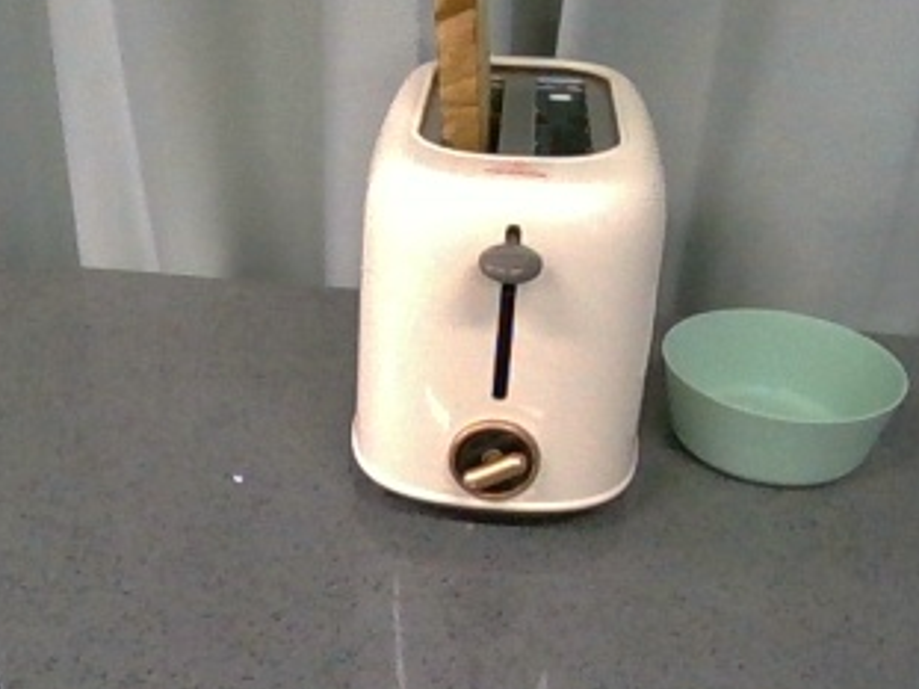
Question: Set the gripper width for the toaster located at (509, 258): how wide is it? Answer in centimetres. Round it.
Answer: I'd estimate 12 cm.

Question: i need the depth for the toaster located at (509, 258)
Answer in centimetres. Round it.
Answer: It's about 45 cm away.

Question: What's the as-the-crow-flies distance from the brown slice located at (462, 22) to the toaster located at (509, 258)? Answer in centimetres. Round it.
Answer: Roughly 12 cm.

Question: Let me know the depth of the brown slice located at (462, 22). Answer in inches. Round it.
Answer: Roughly 20 in.

